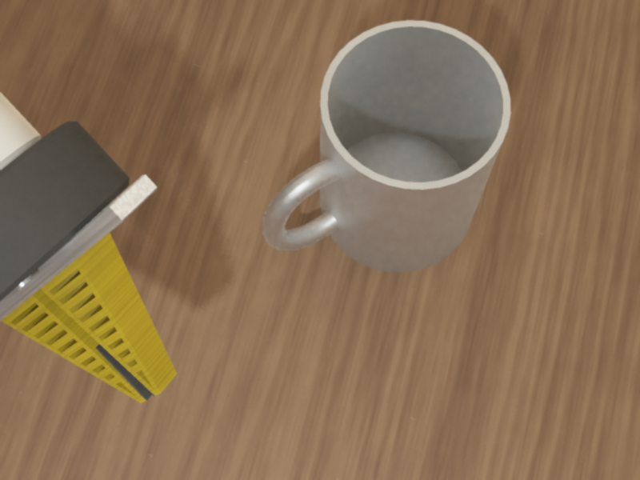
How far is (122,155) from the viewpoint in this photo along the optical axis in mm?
513

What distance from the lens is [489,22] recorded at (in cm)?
54.1

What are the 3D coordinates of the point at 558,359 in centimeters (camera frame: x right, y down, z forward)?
(11.5, 5.8, 47.5)

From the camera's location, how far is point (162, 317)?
0.482 meters

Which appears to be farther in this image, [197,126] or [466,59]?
[197,126]

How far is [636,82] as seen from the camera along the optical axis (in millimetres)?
528

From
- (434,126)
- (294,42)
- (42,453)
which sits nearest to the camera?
(42,453)

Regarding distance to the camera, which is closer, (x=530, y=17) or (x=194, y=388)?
(x=194, y=388)

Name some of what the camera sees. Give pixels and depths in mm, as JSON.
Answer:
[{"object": "mug", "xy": [404, 132], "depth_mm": 512}]

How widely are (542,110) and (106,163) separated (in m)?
0.277

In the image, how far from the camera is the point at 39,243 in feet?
0.967

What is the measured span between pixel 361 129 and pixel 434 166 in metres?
0.043

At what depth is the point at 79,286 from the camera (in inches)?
13.17

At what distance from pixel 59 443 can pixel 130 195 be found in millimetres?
213

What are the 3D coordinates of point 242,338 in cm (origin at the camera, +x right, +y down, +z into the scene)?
(-3.8, 4.8, 47.9)

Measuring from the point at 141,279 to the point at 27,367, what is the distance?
0.224 ft

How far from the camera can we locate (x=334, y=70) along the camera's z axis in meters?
0.412

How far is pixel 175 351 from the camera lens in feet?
1.563
